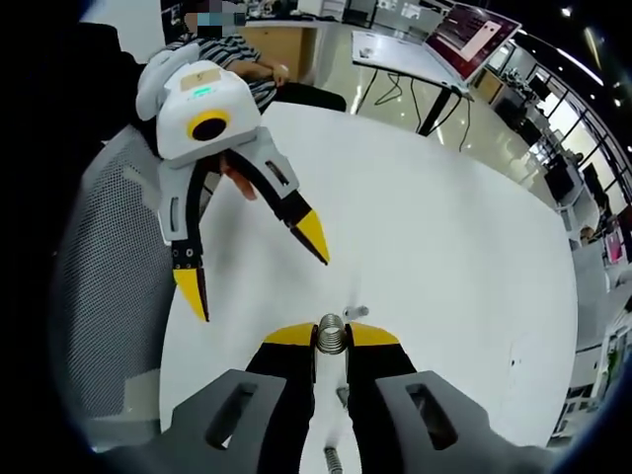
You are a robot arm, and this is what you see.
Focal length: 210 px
### How far away from the viewer does point (192, 334) sit?
The camera's distance to point (192, 334) comes out to 20.0 cm.

### How far away from the viewer does point (263, 314) sit?
The camera's distance to point (263, 314) comes out to 22.7 cm.

### How far away from the viewer does point (169, 263) sit?
The camera's distance to point (169, 263) comes out to 24.4 cm.

### How far away from the viewer does point (324, 401) sit?
The camera's distance to point (324, 401) comes out to 18.9 cm.

### How far away from the viewer does point (312, 351) sit?
The camera's distance to point (312, 351) comes out to 8.4 cm.

### How far away from the viewer does point (270, 195) sit?
The camera's distance to point (270, 195) comes out to 16.8 cm.

### How much distance lies between point (312, 351) and point (324, 401), point to point?
From point (312, 351) to point (324, 401) it is 17.9 cm.

### What distance separates point (192, 334) from point (270, 195)?
Point (192, 334) and point (270, 195) sit about 20.0 cm from each other.

